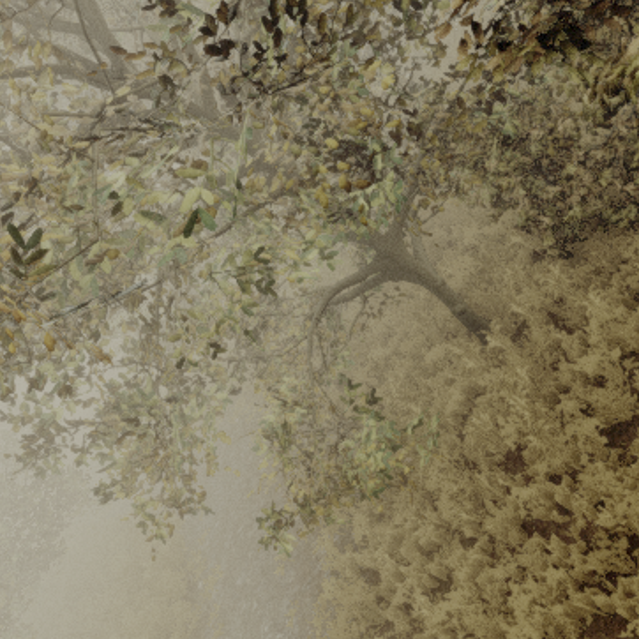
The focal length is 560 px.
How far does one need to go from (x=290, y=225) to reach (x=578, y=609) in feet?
15.5

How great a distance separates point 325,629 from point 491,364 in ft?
15.3

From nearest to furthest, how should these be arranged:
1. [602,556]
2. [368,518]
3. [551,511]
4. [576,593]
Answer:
[602,556] → [576,593] → [551,511] → [368,518]

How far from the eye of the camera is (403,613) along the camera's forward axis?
298 inches

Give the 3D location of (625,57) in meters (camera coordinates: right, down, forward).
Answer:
(1.55, -1.33, 2.71)

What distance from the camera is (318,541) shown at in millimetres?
10047

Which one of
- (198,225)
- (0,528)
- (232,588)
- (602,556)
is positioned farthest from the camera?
(0,528)

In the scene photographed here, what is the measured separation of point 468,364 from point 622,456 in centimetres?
254

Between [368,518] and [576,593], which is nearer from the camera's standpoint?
[576,593]

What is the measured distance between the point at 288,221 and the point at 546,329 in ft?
14.0

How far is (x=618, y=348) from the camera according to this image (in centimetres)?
639

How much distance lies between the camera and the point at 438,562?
7.49m

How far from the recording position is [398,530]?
803 cm

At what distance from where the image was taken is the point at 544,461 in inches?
264

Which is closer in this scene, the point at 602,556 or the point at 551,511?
the point at 602,556

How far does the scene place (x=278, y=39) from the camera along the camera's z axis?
259 cm

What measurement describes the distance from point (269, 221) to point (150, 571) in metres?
12.2

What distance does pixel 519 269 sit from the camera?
8489 millimetres

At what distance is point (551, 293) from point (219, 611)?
8.84 m

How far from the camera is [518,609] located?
5668 mm

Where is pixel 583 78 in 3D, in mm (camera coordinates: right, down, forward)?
(1391, -1276, 2843)

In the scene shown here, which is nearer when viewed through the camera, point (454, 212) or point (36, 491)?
point (454, 212)

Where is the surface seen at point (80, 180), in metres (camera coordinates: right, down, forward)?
(-1.76, -1.04, 4.13)
